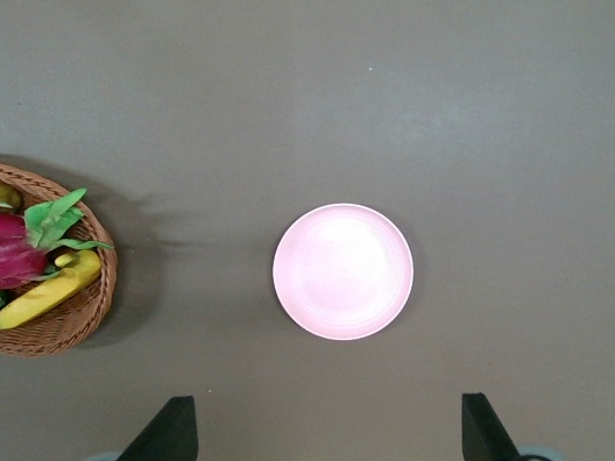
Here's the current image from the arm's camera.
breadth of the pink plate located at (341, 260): 19.6 cm.
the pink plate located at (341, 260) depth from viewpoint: 64.8 cm.
